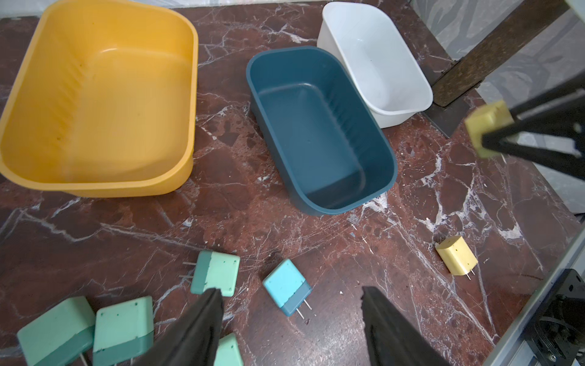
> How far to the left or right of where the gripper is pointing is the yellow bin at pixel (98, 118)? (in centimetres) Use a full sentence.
The arm's lateral step to align the jaws with the yellow bin at pixel (98, 118) is 25.2 centimetres to the left.
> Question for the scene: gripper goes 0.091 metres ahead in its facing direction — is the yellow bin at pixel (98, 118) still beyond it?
yes
